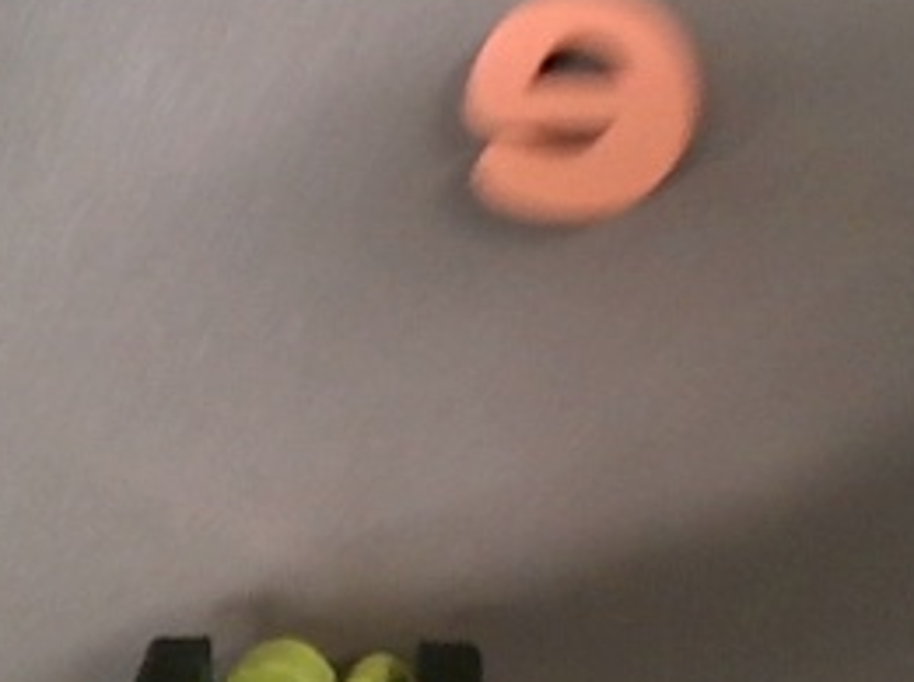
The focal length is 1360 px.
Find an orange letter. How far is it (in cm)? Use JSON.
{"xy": [583, 141], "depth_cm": 15.8}
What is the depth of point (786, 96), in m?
0.161
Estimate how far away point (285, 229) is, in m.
0.168
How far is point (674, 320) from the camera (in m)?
0.165
